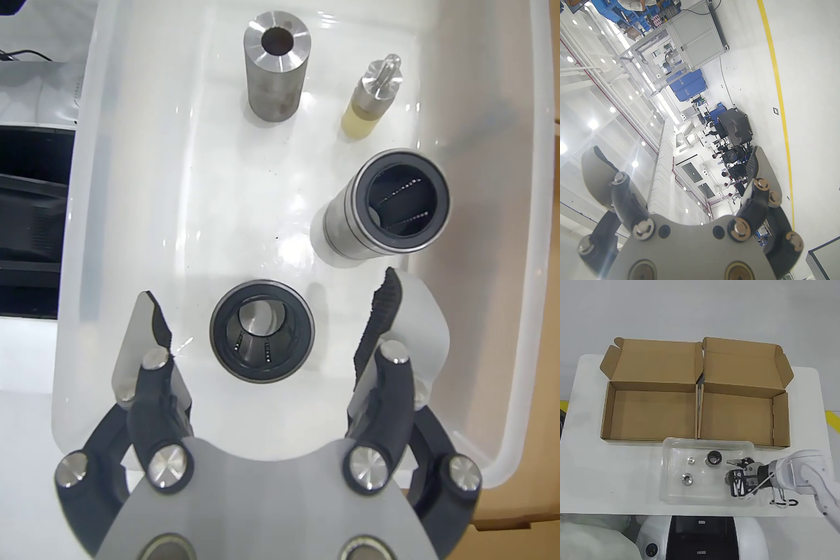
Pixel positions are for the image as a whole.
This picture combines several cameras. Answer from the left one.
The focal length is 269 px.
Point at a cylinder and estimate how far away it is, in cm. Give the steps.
Position in the image: (275, 68)
Opposite edges: (245, 66), (307, 66)
Span in the image = 307 − 245 = 62 px
True span ≈ 3.4 cm
Distance = focal length × true span ÷ span in the image = 269 × 3.4 ÷ 62 = 14.8 cm
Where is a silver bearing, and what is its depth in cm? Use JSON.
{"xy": [383, 206], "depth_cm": 17.8}
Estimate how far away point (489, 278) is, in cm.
12.9
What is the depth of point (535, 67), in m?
0.103
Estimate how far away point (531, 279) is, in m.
0.108
